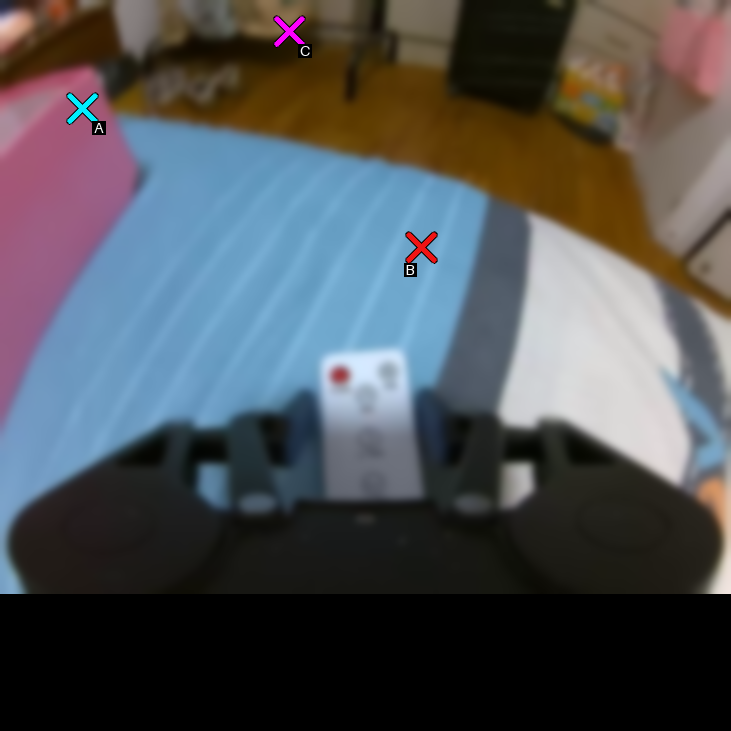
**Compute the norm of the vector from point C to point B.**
1281 mm.

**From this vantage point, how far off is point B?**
212 mm.

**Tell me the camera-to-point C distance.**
1041 mm.

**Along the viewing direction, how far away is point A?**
146 mm.

